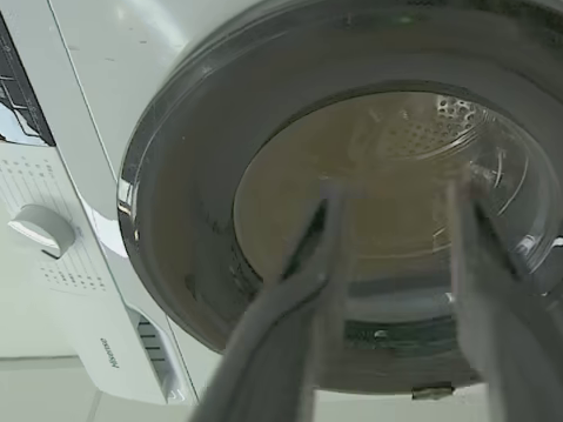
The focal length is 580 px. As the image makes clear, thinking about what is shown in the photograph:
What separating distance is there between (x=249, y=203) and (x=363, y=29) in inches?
8.76

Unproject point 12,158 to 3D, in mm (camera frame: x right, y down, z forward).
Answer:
(-229, -47, 546)

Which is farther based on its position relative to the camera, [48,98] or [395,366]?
[395,366]

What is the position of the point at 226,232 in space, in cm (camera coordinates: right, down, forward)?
(-5.0, 1.8, 55.3)

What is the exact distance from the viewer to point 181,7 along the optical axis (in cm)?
42.0

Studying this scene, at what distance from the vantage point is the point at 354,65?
1.305ft

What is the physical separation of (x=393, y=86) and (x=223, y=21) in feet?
0.430

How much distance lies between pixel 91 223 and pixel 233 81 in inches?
9.76

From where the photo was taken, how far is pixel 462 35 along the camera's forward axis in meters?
0.369

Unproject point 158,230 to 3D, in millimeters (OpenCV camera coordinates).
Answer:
(-102, 15, 519)

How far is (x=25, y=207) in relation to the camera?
0.579 meters

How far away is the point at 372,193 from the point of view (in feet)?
1.872

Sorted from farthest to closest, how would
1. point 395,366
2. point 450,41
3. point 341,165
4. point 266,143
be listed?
point 395,366 → point 341,165 → point 266,143 → point 450,41

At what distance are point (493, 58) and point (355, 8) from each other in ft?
0.346

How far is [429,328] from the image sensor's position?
643mm

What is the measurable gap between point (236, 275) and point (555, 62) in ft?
1.170

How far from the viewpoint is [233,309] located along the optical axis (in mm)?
607

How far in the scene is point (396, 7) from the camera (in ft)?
1.174

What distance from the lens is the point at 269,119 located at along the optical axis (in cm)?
44.4

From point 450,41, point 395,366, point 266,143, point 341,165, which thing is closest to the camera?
point 450,41

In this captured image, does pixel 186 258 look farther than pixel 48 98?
Yes

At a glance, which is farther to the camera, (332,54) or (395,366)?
(395,366)

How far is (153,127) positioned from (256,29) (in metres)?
0.113
